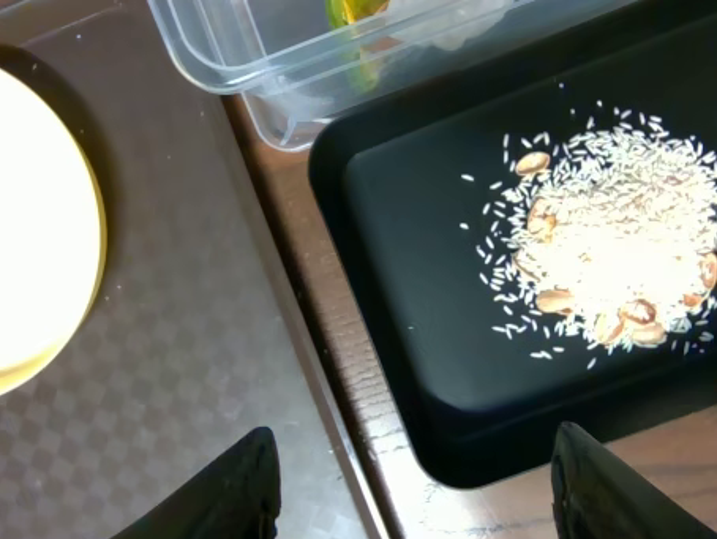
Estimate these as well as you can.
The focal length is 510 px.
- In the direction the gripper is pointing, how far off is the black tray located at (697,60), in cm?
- 21.8 cm in the pointing direction.
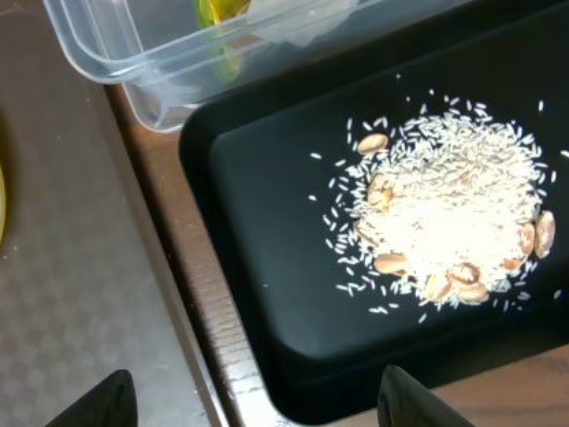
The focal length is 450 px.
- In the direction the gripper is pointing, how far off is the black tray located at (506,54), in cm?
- 21.6 cm in the pointing direction.
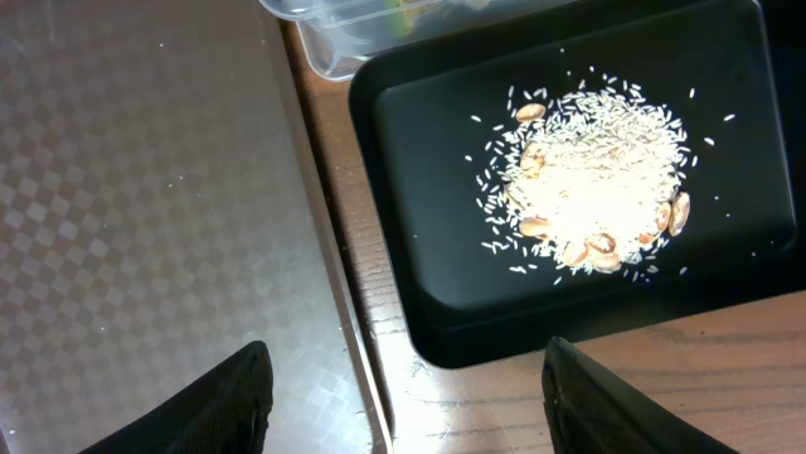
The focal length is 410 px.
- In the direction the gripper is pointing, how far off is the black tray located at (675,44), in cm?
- 20.8 cm in the pointing direction.
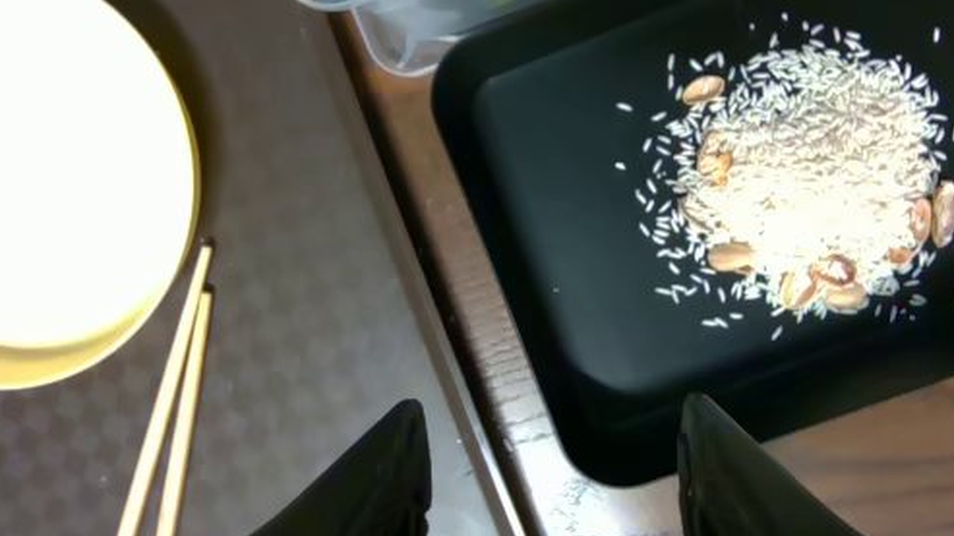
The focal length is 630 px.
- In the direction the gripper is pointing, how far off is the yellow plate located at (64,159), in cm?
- 19.8 cm in the pointing direction.
